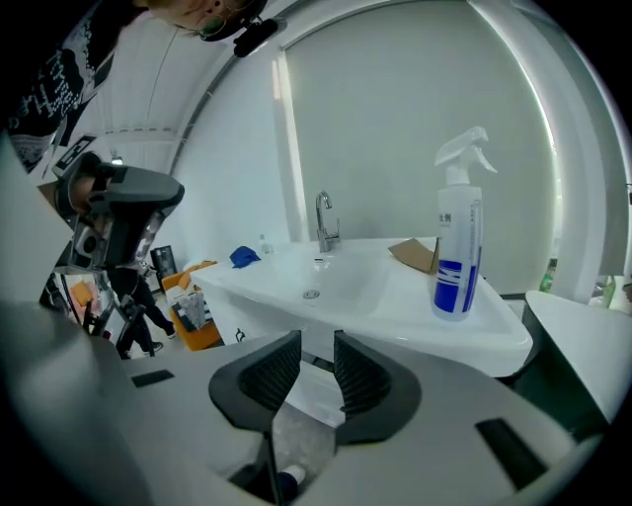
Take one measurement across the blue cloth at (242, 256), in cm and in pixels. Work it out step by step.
Physical span ≈ 12.5 cm
Edges: (232, 261), (254, 251)
Span in pixels = √((254 - 232)² + (261 - 251)²) = 24 px
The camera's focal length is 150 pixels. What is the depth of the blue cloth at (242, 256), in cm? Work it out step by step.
Distance from the camera = focal length × physical span / span in pixels = 150 × 12.5 / 24 = 78.1 cm
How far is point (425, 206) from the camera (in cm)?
60.4
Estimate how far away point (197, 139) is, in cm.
133.3
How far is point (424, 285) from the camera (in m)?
0.280
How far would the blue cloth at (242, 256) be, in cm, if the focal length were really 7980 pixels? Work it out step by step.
Distance from the camera = focal length × physical span / span in pixels = 7980 × 12.5 / 24 = 4156.2 cm
